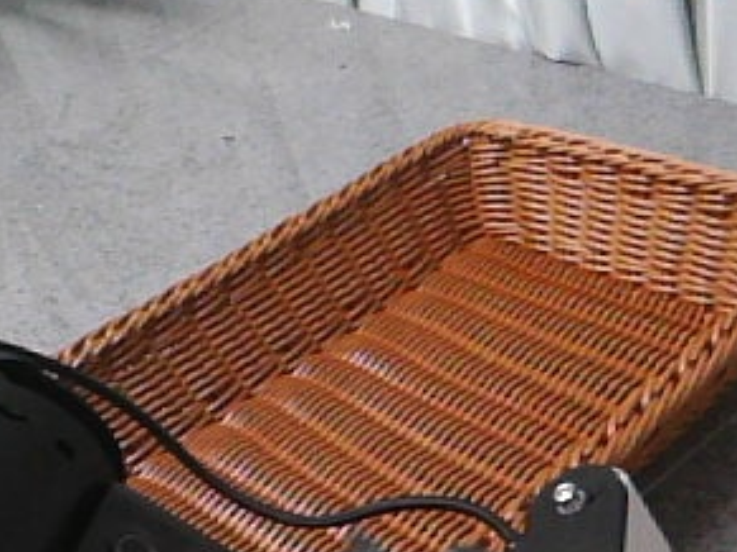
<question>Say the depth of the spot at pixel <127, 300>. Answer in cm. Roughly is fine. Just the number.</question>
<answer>71</answer>
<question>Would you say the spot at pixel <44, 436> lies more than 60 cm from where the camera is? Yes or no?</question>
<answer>no</answer>
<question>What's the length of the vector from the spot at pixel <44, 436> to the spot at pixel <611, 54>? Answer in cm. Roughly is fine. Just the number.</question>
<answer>65</answer>
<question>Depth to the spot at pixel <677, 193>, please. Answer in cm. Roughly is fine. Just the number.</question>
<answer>58</answer>
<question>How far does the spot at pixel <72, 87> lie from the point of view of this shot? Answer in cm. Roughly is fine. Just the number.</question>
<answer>101</answer>
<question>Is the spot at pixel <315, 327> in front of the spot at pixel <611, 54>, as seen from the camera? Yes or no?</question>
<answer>yes</answer>
